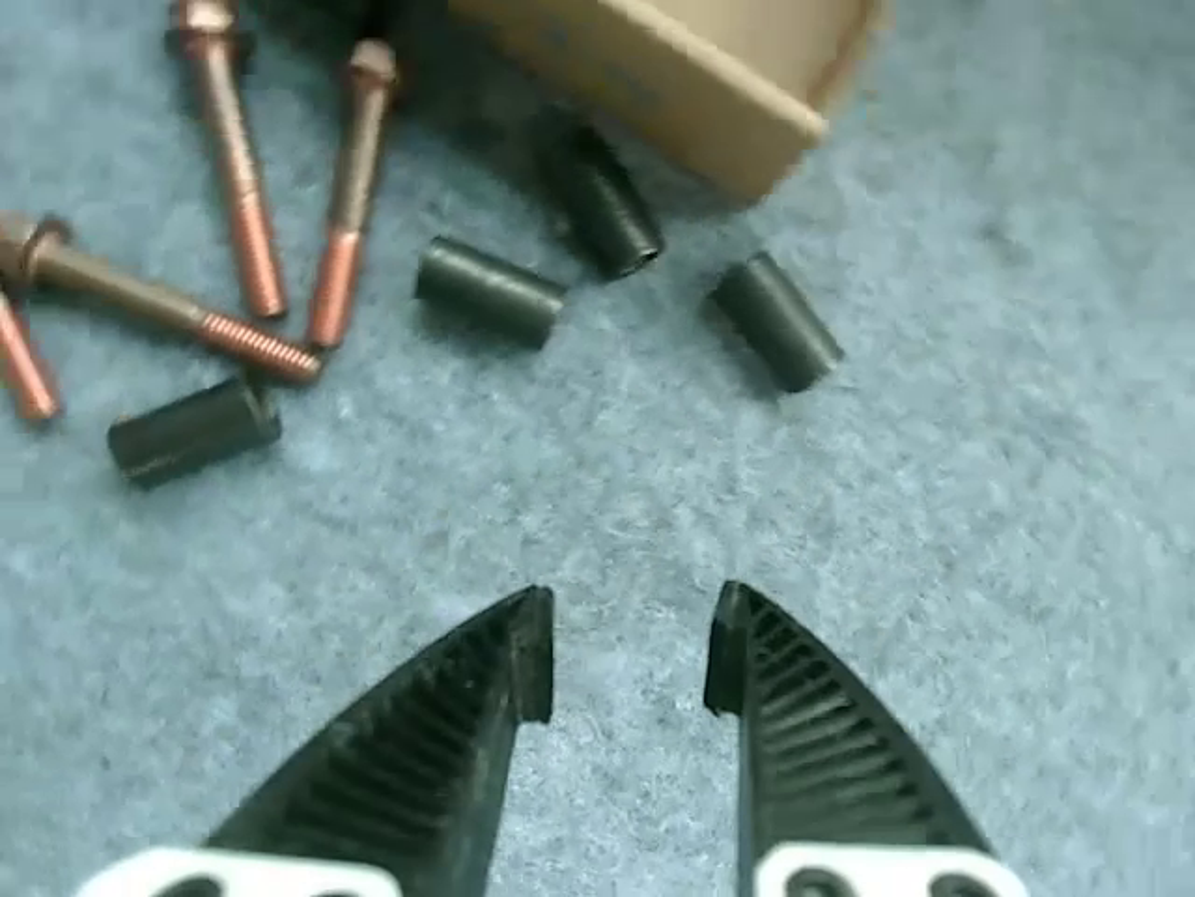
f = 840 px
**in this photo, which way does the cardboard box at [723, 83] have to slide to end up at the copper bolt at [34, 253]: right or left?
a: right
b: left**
b: left

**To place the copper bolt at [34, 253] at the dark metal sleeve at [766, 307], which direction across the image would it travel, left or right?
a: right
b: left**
a: right

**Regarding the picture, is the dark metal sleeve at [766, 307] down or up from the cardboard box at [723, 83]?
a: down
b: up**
a: down

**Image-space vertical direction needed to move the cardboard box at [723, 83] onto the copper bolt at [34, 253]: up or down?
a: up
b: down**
b: down

